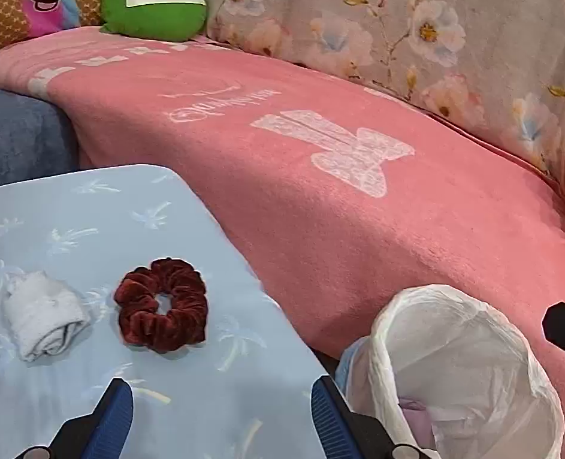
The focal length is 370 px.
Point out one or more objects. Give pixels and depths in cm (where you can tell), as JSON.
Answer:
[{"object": "pink blanket", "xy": [365, 185], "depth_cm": 45.9}, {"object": "white bag", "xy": [464, 377], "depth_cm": 40.4}, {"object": "dark red velvet scrunchie", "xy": [162, 305]}, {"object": "green round cushion", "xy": [154, 2], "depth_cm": 96.9}, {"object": "crumpled white tissue", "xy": [44, 313], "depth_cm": 20.2}]

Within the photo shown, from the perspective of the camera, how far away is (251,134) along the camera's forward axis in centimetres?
48.8

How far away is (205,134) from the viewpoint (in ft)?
1.579

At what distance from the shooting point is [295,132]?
544mm

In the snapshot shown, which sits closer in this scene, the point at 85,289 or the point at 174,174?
the point at 85,289

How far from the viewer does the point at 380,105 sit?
84.1 centimetres

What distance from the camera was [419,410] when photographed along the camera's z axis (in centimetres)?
43.0

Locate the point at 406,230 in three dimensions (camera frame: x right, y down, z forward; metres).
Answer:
(0.144, -0.003, 0.412)

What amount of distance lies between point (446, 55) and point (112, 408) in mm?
1033

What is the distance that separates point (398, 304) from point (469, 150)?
619 mm

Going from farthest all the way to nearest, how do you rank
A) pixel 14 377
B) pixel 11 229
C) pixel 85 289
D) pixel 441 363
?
pixel 441 363
pixel 11 229
pixel 85 289
pixel 14 377

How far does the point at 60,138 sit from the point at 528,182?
106.3 centimetres

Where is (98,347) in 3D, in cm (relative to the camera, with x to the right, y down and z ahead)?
(-13.3, 8.3, 23.3)

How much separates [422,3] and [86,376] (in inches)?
40.97

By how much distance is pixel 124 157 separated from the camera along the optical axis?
56.2cm

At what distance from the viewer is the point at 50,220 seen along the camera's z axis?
32.8 centimetres

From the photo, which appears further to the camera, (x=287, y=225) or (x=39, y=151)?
(x=39, y=151)

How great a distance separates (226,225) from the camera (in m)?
0.503
